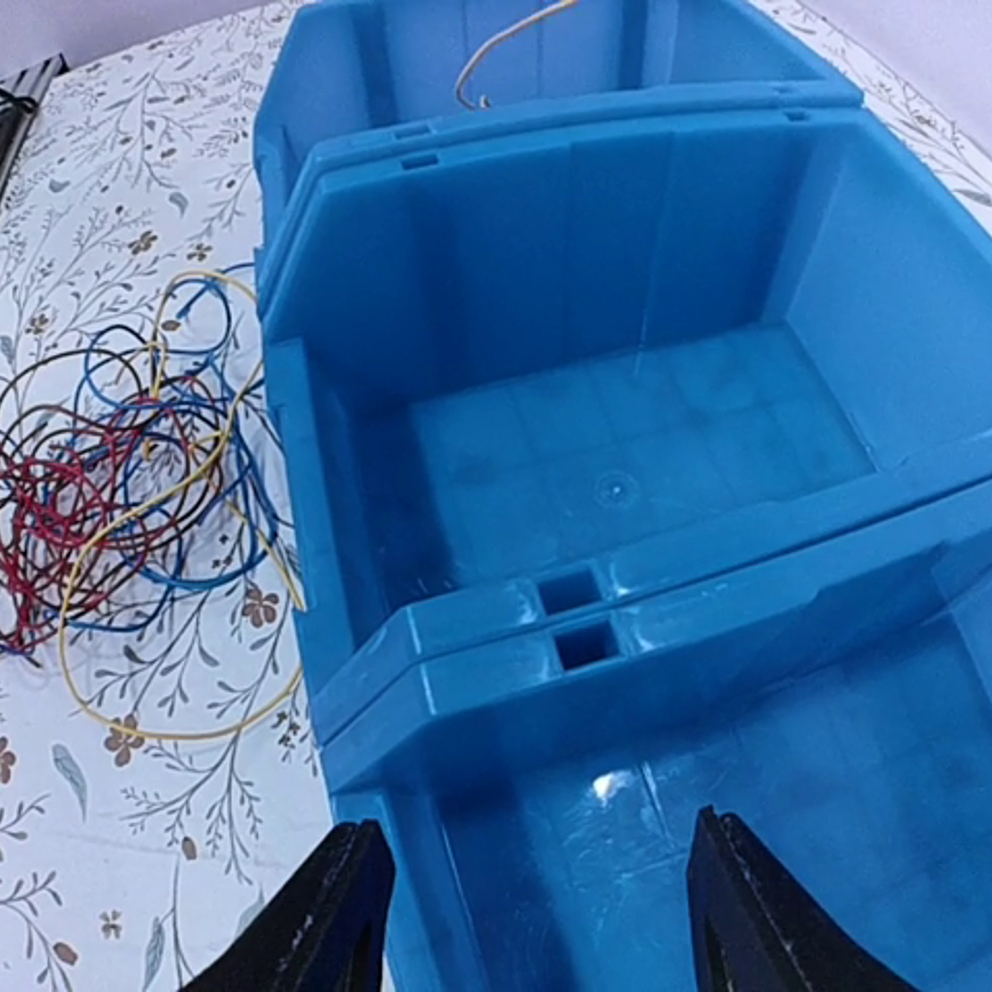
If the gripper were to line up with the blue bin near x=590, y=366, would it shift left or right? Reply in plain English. The side of the gripper that the blue bin near x=590, y=366 is on is the right.
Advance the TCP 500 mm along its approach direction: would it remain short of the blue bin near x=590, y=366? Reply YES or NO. NO.
